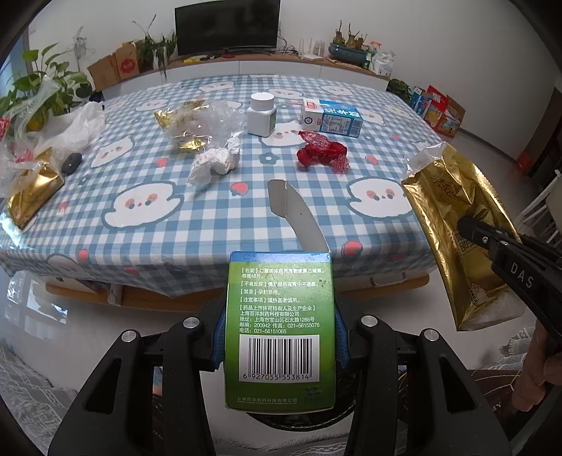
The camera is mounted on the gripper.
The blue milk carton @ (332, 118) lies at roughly 33.4cm from the camera.
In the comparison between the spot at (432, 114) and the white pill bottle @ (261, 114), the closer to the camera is the white pill bottle @ (261, 114).
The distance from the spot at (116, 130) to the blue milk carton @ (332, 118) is 46.8cm.
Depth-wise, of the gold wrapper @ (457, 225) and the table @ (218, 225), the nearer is the gold wrapper.
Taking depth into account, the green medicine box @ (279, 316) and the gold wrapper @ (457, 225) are 16.7cm apart.
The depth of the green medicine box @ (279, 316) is 8.4cm.
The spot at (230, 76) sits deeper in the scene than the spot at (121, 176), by 25.9cm.
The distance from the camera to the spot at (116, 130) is 35.3cm.
